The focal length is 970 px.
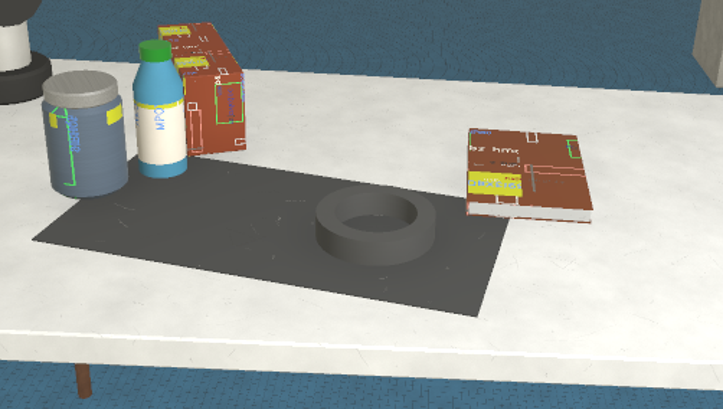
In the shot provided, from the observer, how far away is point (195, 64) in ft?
3.38

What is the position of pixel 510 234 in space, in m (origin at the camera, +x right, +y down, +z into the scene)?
(0.141, 0.028, 0.908)

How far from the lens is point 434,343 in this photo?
0.76 meters

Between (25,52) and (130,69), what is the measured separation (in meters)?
0.14

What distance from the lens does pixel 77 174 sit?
3.049 feet

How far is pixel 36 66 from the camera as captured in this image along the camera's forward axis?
116.5 cm

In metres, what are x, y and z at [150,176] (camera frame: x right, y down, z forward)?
(-0.210, -0.029, 0.993)

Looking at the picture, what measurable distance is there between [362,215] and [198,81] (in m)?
0.23

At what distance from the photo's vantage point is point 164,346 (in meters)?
0.76

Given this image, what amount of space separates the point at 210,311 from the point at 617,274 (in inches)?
13.80

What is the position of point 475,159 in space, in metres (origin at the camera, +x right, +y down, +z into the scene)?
(0.120, -0.048, 1.012)

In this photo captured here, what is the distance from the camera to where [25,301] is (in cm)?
80.0

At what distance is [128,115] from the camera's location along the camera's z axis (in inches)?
44.59

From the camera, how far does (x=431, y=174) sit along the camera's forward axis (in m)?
1.01

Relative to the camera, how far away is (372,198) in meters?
0.92

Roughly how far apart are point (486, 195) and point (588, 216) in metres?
0.10
